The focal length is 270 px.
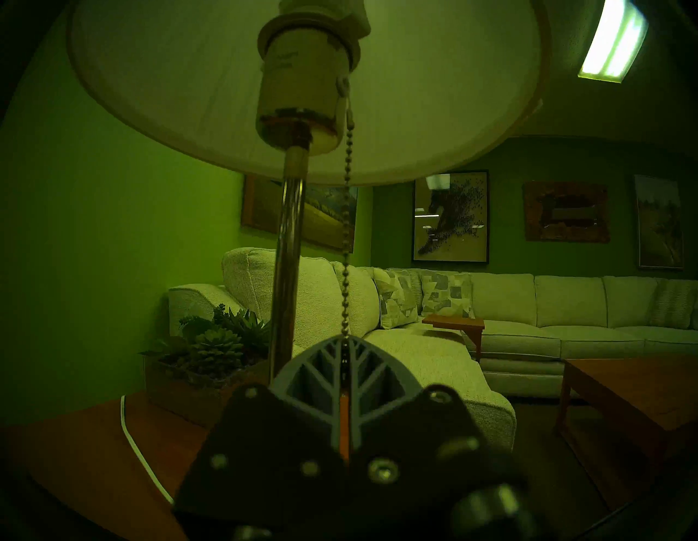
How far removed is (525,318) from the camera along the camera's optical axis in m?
2.146

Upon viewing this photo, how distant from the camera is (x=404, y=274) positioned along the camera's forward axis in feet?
6.903

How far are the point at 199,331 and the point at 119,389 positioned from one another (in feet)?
1.570

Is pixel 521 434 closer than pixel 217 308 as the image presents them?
No

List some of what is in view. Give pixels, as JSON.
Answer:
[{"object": "string", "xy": [346, 227]}]

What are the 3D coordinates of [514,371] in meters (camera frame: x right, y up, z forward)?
(1.165, -0.706, 1.681)

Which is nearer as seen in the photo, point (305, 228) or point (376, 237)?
point (305, 228)

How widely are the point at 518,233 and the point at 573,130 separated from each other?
1259 mm

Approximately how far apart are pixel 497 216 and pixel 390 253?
3.877 ft

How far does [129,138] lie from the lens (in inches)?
25.50

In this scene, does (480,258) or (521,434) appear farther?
(480,258)

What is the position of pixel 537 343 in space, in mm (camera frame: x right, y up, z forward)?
(1296, -501, 1624)

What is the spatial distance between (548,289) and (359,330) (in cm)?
185.1

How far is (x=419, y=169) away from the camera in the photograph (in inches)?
7.36

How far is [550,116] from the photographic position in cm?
213.6

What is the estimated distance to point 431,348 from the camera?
51.80 inches

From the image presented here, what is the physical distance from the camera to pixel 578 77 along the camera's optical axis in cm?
158.3

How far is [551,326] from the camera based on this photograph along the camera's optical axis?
2037 millimetres
